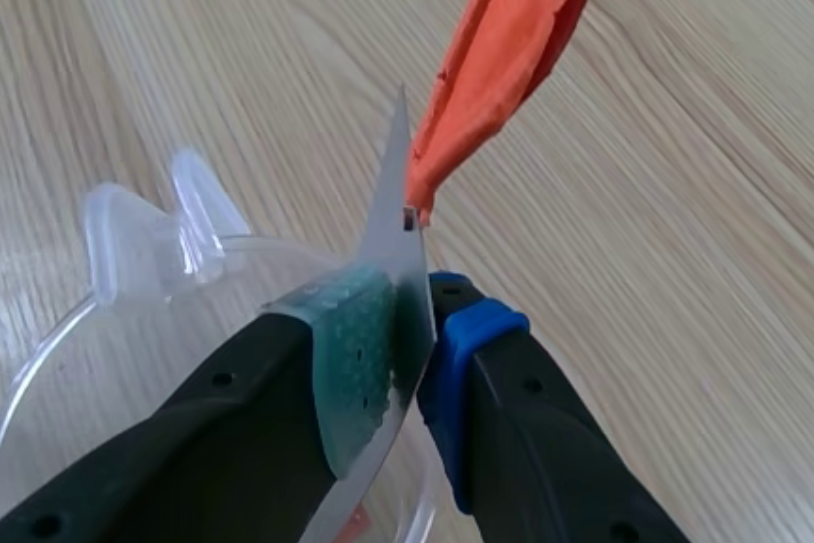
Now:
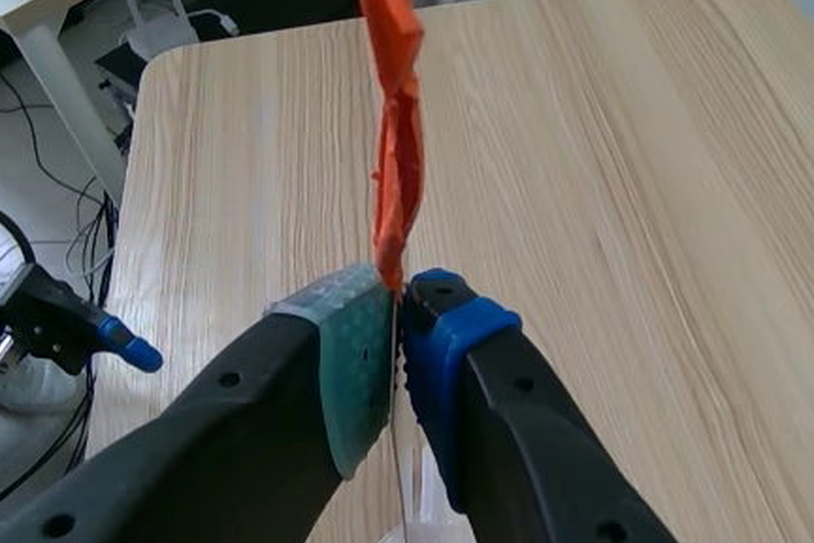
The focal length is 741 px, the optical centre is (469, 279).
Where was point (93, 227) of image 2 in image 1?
out of view
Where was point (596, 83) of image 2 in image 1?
out of view
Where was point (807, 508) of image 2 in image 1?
[755, 113]
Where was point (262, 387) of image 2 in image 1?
on the gripper
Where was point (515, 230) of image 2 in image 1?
out of view
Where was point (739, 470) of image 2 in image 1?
[645, 95]
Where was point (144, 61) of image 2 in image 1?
out of view
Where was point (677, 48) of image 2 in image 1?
out of view
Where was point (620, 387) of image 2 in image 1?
[444, 43]
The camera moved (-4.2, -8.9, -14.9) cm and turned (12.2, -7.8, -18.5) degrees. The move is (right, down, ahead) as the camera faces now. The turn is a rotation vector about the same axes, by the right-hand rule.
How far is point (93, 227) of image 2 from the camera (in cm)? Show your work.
In image 1: out of view, so can't triangulate
Estimated depth ≈ 157.1 cm
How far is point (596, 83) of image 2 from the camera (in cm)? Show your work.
In image 1: out of view, so can't triangulate
Estimated depth ≈ 62.9 cm
